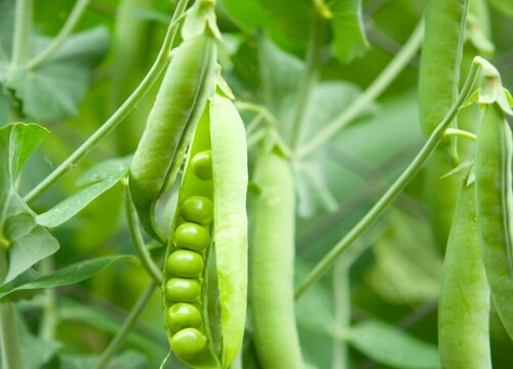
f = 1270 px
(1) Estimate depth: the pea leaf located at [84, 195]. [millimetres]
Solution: 362 millimetres.
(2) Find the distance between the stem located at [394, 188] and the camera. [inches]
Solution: 15 inches.
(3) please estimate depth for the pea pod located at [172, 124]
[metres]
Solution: 0.33 metres.
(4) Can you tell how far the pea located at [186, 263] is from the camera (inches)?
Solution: 14 inches.
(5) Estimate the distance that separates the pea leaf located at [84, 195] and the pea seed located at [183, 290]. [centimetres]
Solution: 4 centimetres.
